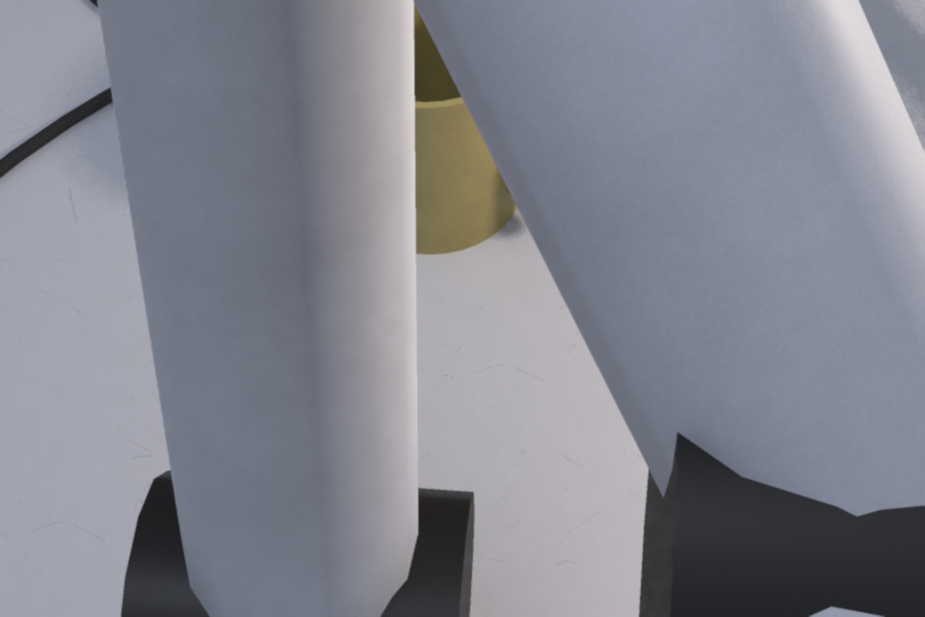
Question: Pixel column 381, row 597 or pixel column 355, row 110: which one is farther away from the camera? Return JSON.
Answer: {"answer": "pixel column 381, row 597"}

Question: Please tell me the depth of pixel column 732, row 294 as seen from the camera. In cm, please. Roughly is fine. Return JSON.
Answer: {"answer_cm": 28}

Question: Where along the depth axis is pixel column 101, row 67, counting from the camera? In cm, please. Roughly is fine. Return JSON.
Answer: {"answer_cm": 79}

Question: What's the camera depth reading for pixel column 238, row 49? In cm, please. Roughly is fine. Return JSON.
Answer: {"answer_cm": 34}

